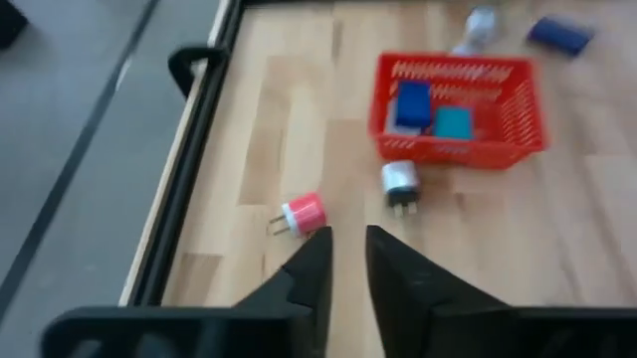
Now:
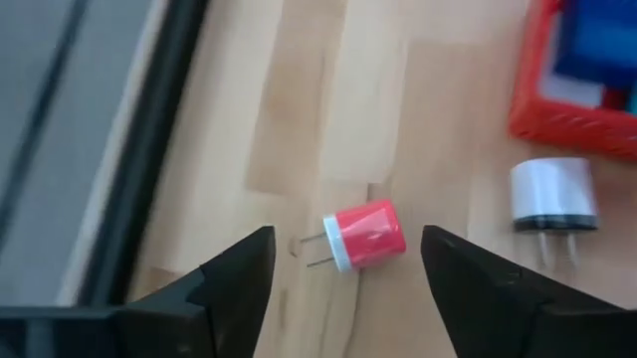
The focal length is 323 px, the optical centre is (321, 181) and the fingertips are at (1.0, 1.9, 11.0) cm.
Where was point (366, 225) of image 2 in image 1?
[305, 206]
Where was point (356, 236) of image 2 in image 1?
[302, 215]
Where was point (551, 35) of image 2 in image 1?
[392, 108]
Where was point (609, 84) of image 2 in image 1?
[422, 126]
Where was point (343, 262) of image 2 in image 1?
[295, 229]
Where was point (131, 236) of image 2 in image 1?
[172, 234]
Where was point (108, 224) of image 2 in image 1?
[160, 229]
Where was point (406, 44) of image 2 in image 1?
[325, 120]
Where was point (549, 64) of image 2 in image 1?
[393, 121]
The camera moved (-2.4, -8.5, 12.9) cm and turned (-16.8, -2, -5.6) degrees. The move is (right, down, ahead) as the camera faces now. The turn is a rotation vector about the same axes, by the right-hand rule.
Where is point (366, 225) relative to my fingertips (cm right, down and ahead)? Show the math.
Same point in image 1: (305, 206)
Lens distortion: small
Without the rotation = (305, 206) rotated by (16.8, 2, 5.6) degrees = (318, 109)
Disparity in y = 109 - 225 = -116 px
Pixels from centre = 109 - 181 = -72 px
Depth = (focal length * move down - pixels from centre * move ahead) / disparity = (323 * (-8.5) - (-72) * 12.9) / (-116) = (-2745.5 - (-928.8)) / (-116) = -1816.7 / (-116) = 15.7 cm
Right of the camera = (x - centre x) * depth / focal length = (366 - 321) * 15.7 / 323 = 2.2 cm
Down from the camera = (y - centre y) * depth / focal length = (225 - 181) * 15.7 / 323 = 2.1 cm
Offset = (right, down, depth) - fingertips = (2.2, 2.1, 15.7) - (1.0, 1.9, 11.0) = (1.2, 0.2, 4.7) cm
Between the fingers? no
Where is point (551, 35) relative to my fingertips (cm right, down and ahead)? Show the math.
Same point in image 1: (392, 108)
Lens distortion: small
Without the rotation = (392, 108) rotated by (16.8, 2, 5.6) degrees = (426, 6)
Disparity in x = 426 - 551 = -125 px
Pixels from centre = 426 - 321 = 105 px
Depth = (focal length * move right - pixels from centre * move ahead) / disparity = (323 * (-2.4) - 105 * 12.9) / (-125) = (-775.2 - 1354.5) / (-125) = -2129.7 / (-125) = 17.0 cm
Right of the camera ~ 12.3 cm
Down from the camera ~ -7.8 cm
Offset = (right, down, depth) - fingertips = (12.3, -7.8, 17.0) - (1.0, 1.9, 11.0) = (11.3, -9.7, 6.0) cm
Between the fingers? no
